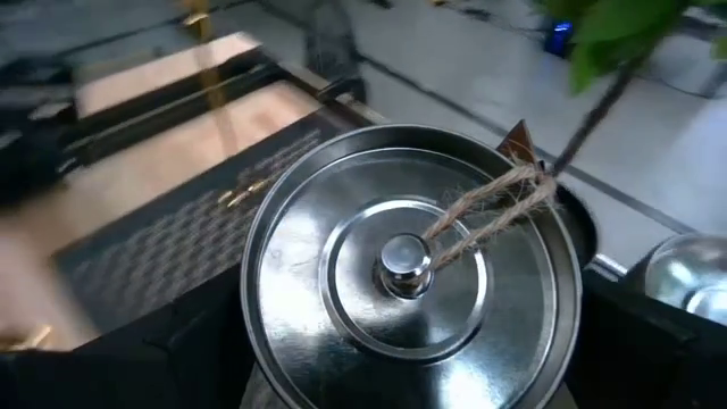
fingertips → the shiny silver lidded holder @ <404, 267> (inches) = 1.2
